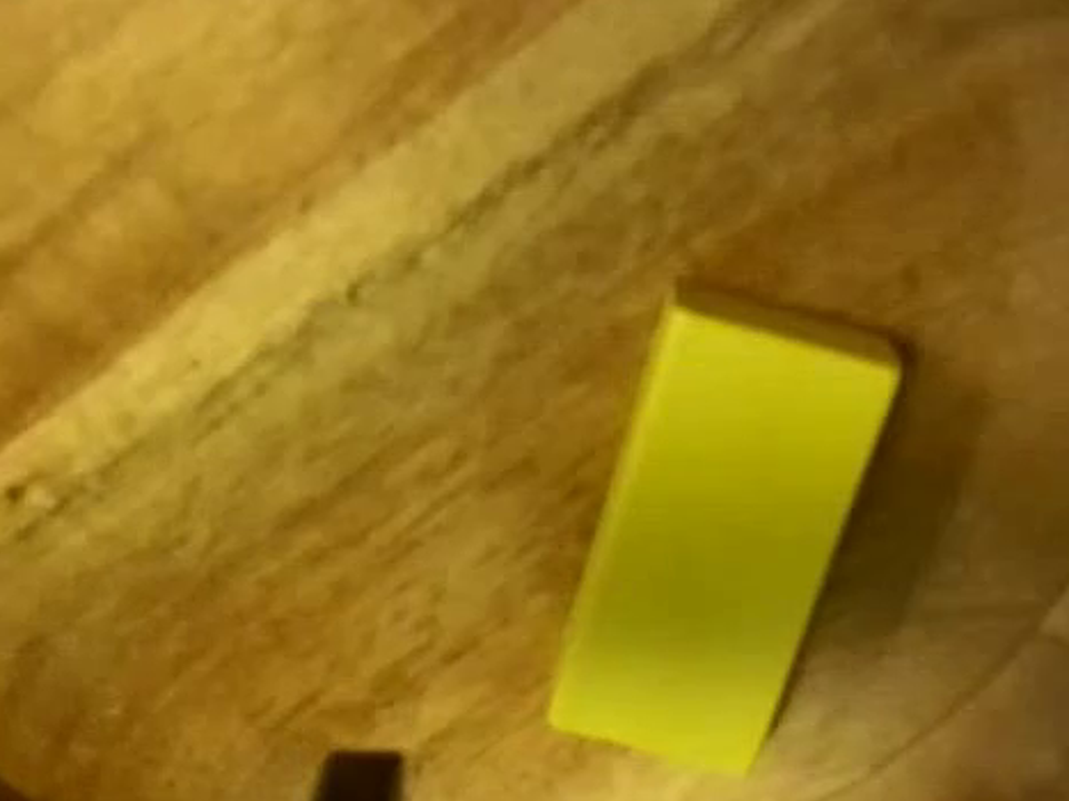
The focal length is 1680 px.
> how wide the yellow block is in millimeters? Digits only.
29
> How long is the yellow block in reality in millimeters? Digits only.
60
